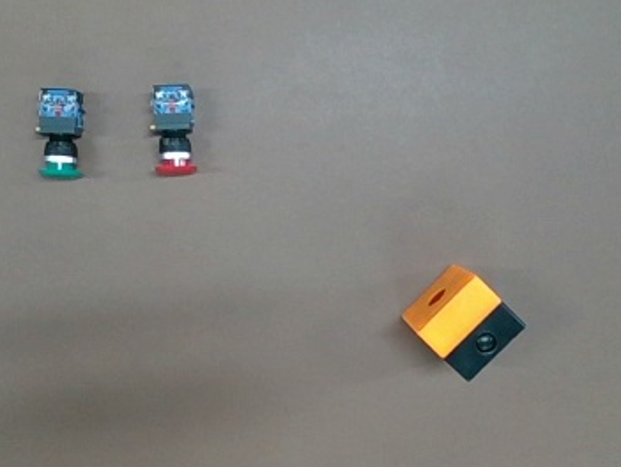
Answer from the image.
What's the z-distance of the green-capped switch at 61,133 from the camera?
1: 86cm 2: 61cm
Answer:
2
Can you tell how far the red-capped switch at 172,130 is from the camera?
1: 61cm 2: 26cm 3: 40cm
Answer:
1
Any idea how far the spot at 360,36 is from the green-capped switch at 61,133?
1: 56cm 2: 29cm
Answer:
2
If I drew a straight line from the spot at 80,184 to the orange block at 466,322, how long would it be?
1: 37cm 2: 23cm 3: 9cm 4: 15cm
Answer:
1
